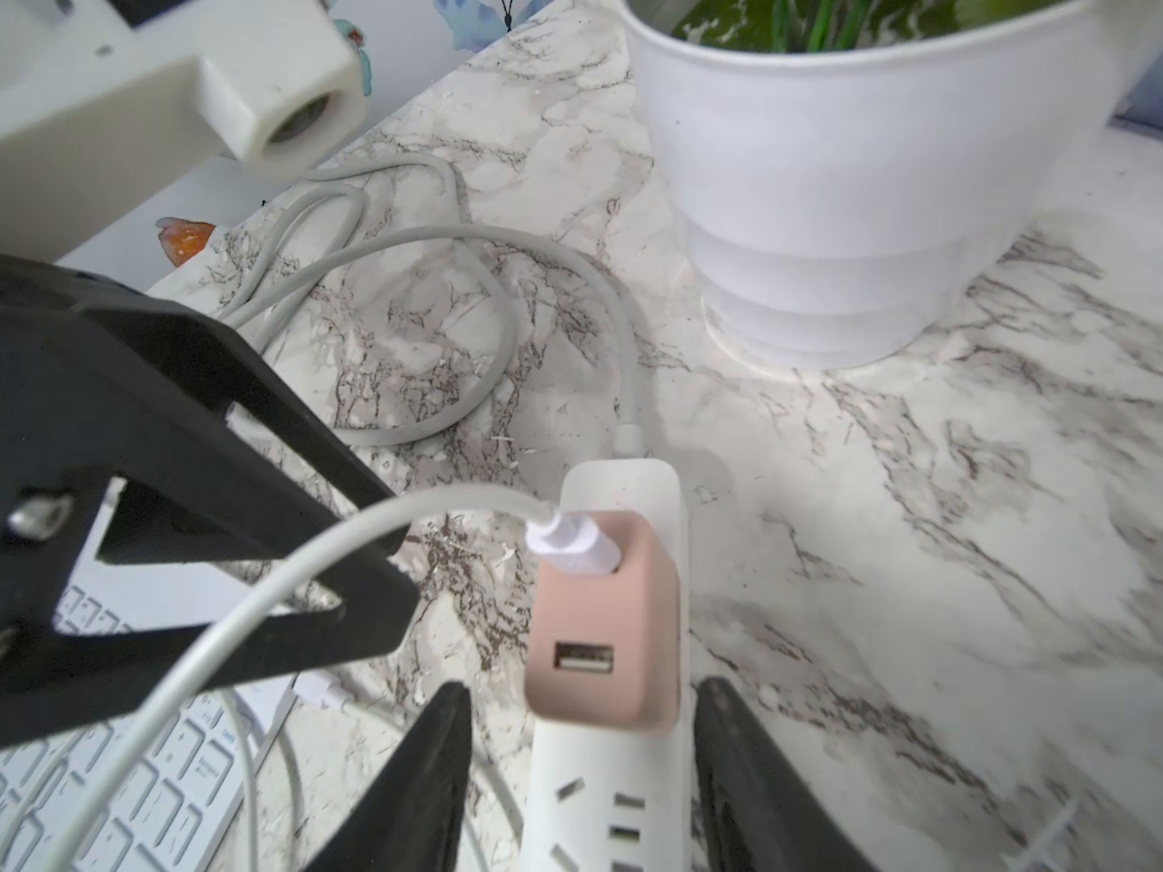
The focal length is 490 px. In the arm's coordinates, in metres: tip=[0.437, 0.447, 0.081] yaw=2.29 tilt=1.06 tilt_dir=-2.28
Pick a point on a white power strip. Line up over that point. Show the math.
White power strip: pixel (616, 793)
Going straight down, the gripper lands at: (572, 711)
Offset right in the image ≈ 0.000 m
Offset up in the image ≈ -0.013 m
Image right, in the arm's axes = (cos(yaw), sin(yaw)) = (cos(2.29), sin(2.29)) = (-0.659, 0.752)
Image up, in the arm's axes = (-sin(yaw), cos(yaw)) = (-0.752, -0.659)
Move = offset right · image right + offset up · image up = 0.000 · (-0.659, 0.752) + (-0.013) · (-0.752, -0.659) = (0.010, 0.009) m
New position = tip + move = (0.437, 0.447) + (0.010, 0.009) = (0.447, 0.456) m
Distance to move = √(0.010² + 0.009²) = 0.013 m
Lined up before moving (within 0.02 m)? 0.013 < 0.02, so yes
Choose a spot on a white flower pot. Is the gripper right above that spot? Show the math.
White flower pot: pixel (850, 189)
Going straight down, the gripper lands at: (572, 711)
Offset right in the image ≈ 0.071 m
Offset up in the image ≈ 0.093 m
Image right, in the arm's axes = (cos(yaw), sin(yaw)) = (cos(2.29), sin(2.29)) = (-0.659, 0.752)
Image up, in the arm's axes = (-sin(yaw), cos(yaw)) = (-0.752, -0.659)
Move = offset right · image right + offset up · image up = 0.071 · (-0.659, 0.752) + 0.093 · (-0.752, -0.659) = (-0.117, -0.008) m
New position = tip + move = (0.437, 0.447) + (-0.117, -0.008) = (0.320, 0.439) m
Distance to move = √((-0.117)² + (-0.008)²) = 0.117 m
Lined up (within 0.02 m)? 0.117 ≥ 0.02, so no
